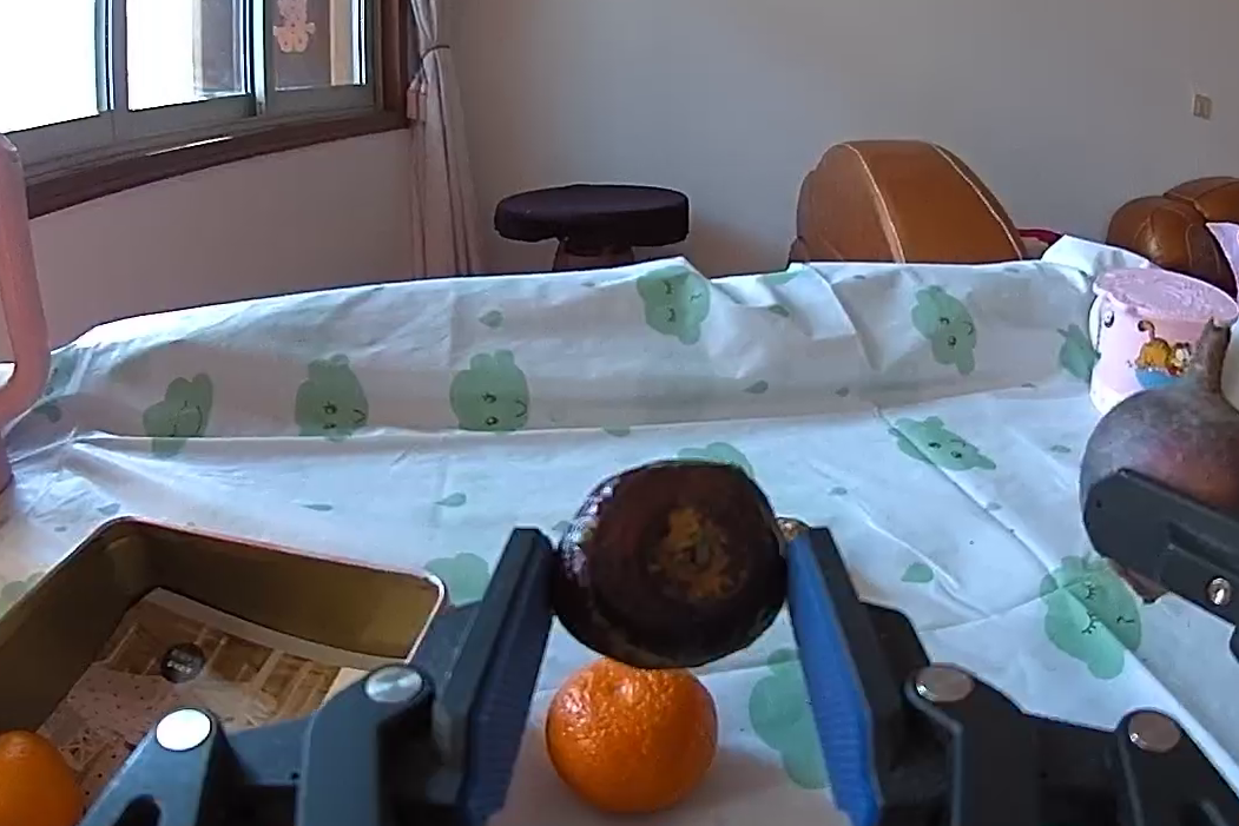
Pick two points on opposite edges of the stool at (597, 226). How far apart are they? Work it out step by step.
Physical size: about 57.1 cm
Endpoints: (495, 226), (687, 226)
Size in the image = 687 - 495 = 192 px
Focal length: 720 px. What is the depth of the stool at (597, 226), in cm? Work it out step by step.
Depth = focal length * physical size / size in the image = 720 * 57.1 / 192 = 214.1 cm
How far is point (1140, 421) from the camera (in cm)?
12.9
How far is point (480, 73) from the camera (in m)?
2.389
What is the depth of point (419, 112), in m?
2.153
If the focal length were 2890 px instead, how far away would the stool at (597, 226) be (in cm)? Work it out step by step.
Depth = focal length * physical size / size in the image = 2890 * 57.1 / 192 = 859.5 cm
